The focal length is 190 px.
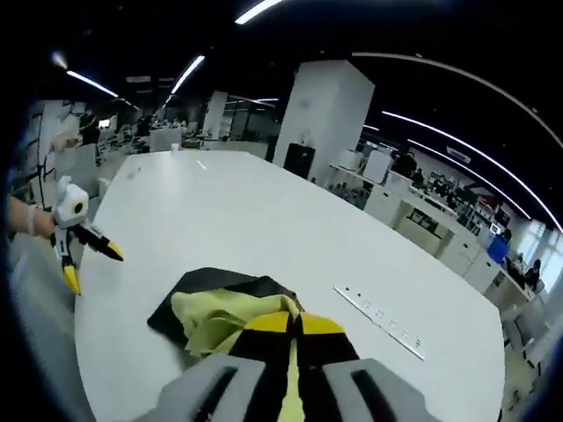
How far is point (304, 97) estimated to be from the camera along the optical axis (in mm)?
2553

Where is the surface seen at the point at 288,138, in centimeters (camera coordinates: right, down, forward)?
(-2.6, -146.2, 288.2)

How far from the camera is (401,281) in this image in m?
0.47

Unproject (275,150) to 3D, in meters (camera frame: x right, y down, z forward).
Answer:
(-0.264, -1.340, 3.138)

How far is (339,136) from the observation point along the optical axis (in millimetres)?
2645

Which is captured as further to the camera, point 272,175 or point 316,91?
point 316,91

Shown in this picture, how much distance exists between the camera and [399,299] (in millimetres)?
400

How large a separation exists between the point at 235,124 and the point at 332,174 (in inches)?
164.76

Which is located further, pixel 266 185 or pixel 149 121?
pixel 149 121

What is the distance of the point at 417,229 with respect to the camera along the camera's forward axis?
363.3cm

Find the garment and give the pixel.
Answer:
(230,312)

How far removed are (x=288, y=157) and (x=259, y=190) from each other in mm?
1957

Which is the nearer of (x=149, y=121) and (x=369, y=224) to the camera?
(x=369, y=224)

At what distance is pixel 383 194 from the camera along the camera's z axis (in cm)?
198.2

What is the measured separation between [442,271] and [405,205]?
5.759 feet

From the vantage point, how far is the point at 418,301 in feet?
1.32

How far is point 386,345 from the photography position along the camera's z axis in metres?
0.28

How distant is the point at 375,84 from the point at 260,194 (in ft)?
12.02
